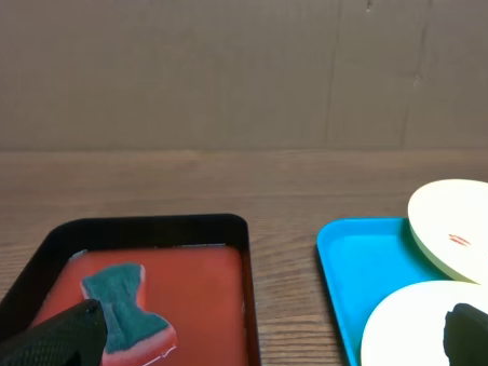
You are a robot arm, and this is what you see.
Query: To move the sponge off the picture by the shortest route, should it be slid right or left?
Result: left
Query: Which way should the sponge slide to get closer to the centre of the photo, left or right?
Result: right
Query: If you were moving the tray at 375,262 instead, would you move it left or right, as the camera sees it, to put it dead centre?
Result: left
